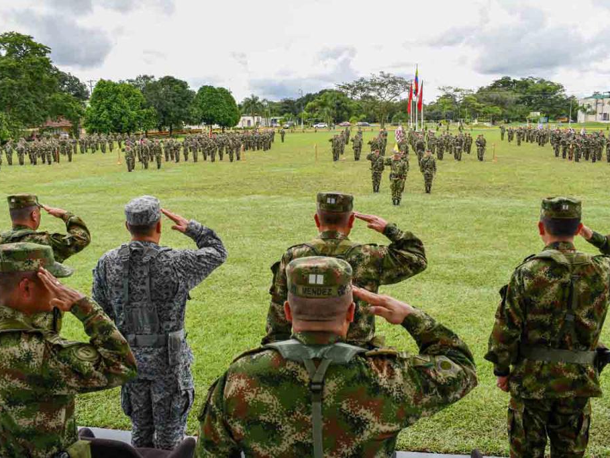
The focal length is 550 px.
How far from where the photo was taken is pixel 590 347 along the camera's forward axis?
9.55ft

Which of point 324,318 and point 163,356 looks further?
point 163,356

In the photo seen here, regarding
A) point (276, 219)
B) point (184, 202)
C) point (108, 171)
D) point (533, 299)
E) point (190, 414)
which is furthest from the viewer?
point (108, 171)

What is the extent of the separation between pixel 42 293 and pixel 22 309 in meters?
0.09

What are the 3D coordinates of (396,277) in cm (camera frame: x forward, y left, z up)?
(316, -53, -28)

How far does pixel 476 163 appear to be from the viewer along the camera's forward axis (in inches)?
1005

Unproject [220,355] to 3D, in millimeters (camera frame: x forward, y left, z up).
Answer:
(5350, 832, -1243)

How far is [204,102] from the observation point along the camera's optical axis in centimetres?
7665

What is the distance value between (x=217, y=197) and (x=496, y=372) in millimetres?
13426

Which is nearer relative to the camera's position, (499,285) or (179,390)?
(179,390)

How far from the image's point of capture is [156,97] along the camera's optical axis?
6463 cm

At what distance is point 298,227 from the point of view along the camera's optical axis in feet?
37.1

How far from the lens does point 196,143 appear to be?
29178mm

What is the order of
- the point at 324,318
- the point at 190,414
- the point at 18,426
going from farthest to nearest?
the point at 190,414, the point at 18,426, the point at 324,318

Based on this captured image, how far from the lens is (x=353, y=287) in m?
1.86

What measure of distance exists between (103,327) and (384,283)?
1663 millimetres

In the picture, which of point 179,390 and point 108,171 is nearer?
point 179,390

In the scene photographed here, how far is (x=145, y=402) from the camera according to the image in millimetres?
3281

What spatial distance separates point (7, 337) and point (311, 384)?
1.18m

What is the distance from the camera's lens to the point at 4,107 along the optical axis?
140 feet

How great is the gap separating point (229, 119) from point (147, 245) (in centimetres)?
7766

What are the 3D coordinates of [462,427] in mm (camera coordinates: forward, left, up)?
(4081, -1170, -1472)

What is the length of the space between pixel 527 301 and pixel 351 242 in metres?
0.98
